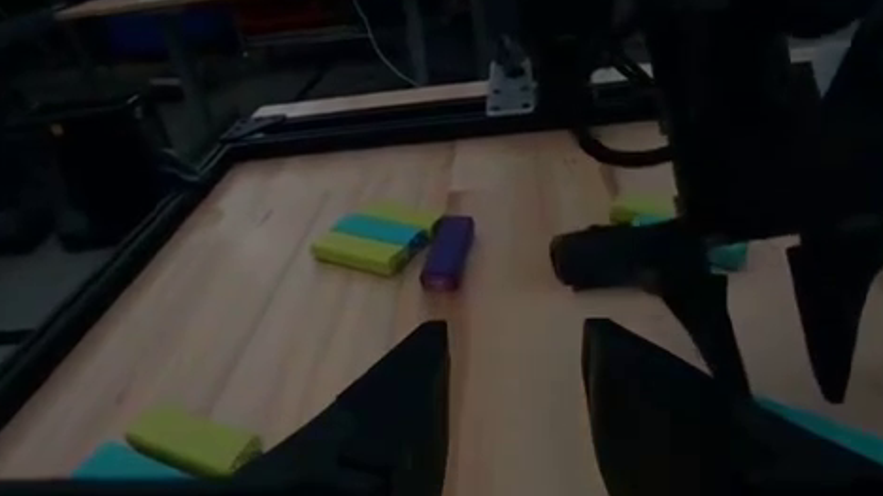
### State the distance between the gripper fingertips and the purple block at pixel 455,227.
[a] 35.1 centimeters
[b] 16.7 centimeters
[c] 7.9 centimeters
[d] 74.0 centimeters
a

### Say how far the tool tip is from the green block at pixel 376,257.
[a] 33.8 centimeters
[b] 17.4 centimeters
a

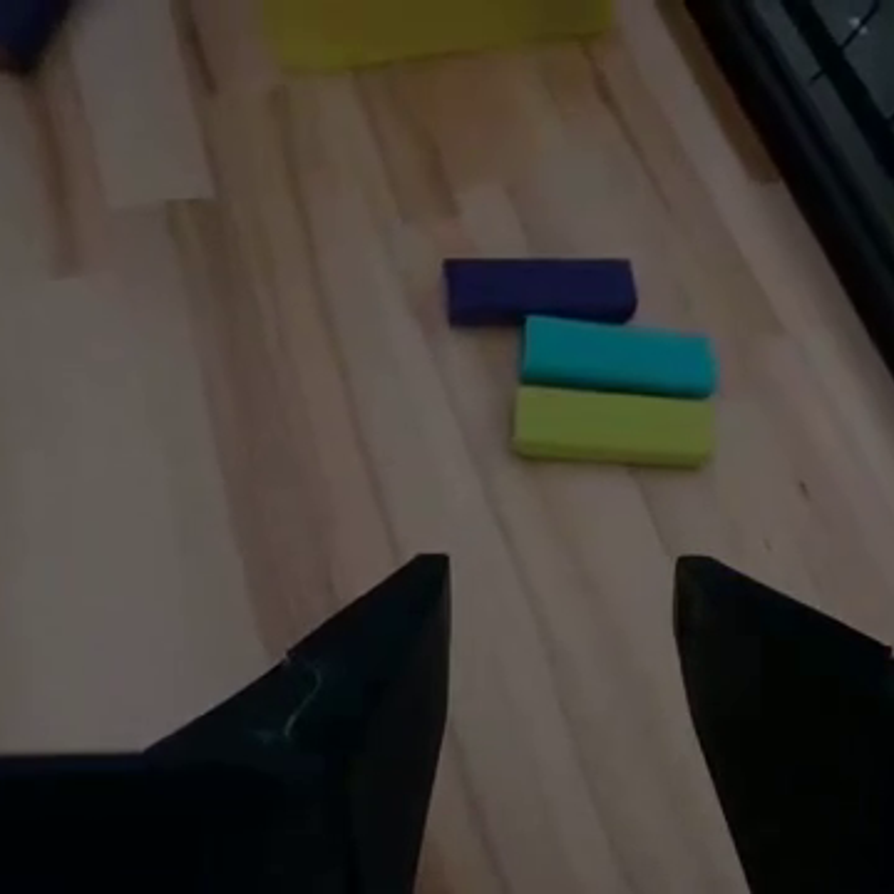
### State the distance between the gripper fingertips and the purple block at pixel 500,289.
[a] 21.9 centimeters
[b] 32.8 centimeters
a

